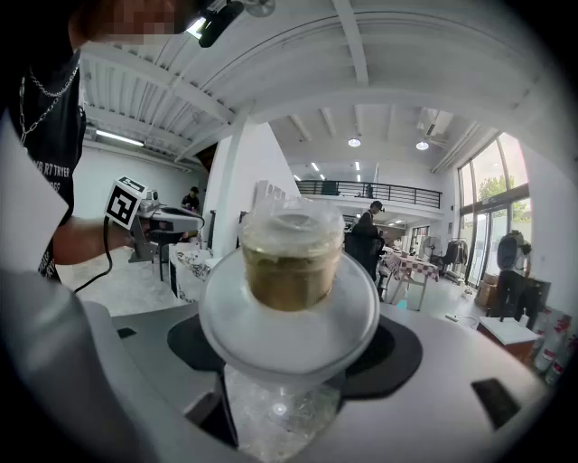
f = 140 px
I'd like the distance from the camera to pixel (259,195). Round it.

123 inches

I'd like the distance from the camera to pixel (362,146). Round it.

222 inches

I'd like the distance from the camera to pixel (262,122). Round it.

65 inches

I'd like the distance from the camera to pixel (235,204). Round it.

67 inches

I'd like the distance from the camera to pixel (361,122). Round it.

179 inches

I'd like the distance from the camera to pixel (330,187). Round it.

270 inches

